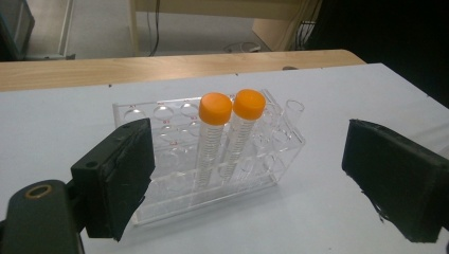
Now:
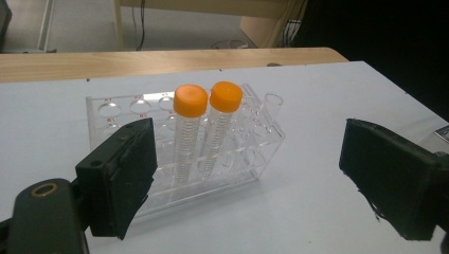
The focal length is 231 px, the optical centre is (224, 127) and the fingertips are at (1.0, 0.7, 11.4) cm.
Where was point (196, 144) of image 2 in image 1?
[218, 150]
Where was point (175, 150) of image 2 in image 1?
[197, 156]
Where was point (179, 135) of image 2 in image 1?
[203, 142]
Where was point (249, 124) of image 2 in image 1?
[269, 130]
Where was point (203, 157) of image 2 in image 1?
[225, 162]
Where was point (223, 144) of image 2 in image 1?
[244, 150]
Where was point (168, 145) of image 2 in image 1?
[190, 150]
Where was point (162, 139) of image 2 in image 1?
[182, 143]
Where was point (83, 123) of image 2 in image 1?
[107, 128]
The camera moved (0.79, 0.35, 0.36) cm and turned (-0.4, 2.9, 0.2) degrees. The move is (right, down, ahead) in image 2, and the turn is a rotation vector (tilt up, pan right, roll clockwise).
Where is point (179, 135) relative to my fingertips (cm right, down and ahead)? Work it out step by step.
Match in image 1: (203, 142)
Lens distortion: small
Corrected for the turn = (203, 142) rotated by (0.4, -2.9, -0.2) degrees = (191, 141)
Shift in x = 191 - 179 = 12 px
Pixels from centre = 191 - 224 = -33 px
Depth = (focal length * move right - pixels from centre * move ahead) / shift = (231 * 0.79 - (-33) * 0.36) / 12 = (182.49 - (-11.88)) / 12 = 194.37 / 12 = 16.2 cm
Right of the camera = (x - centre x) * depth / focal length = (179 - 224) * 16.2 / 231 = -3.2 cm
Down from the camera = (y - centre y) * depth / focal length = (135 - 127) * 16.2 / 231 = 0.6 cm
Offset = (right, down, depth) - fingertips = (-3.2, 0.6, 16.2) - (1.0, 0.7, 11.4) = (-4.2, -0.1, 4.8) cm
Would the fingertips close on that exact spot? no
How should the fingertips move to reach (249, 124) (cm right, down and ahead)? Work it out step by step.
Match in image 1: (269, 130)
Lens distortion: small
Corrected for the turn = (269, 130) rotated by (0.4, -2.9, -0.2) degrees = (257, 128)
Shift in x = 257 - 249 = 8 px, too small to triangulate
Depth by eye ~ 20.9 cm
Right of the camera = (x - centre x) * depth / focal length = (249 - 224) * 20.9 / 231 = 2.3 cm
Down from the camera = (y - centre y) * depth / focal length = (124 - 127) * 20.9 / 231 = -0.3 cm
Offset = (right, down, depth) - fingertips = (2.3, -0.3, 20.9) - (1.0, 0.7, 11.4) = (1.3, -1.0, 9.5) cm
Would the fingertips close on that exact spot? no
